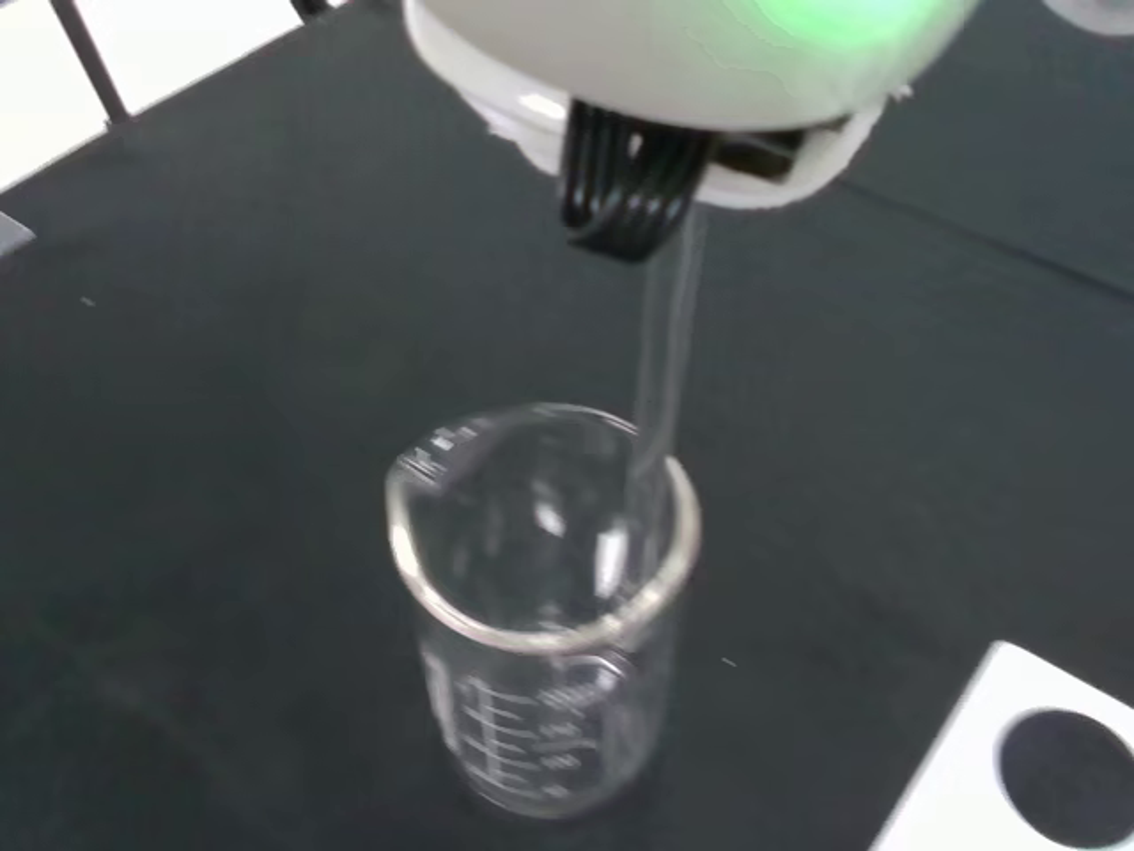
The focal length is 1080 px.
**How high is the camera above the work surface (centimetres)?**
28.8 cm

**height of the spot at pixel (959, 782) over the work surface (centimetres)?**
8.4 cm

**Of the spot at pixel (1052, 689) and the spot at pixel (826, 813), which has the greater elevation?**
the spot at pixel (1052, 689)

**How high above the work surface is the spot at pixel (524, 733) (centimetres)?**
5.2 cm

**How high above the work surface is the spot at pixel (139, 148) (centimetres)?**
0.0 cm

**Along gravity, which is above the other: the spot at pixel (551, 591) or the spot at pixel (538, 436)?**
the spot at pixel (538, 436)

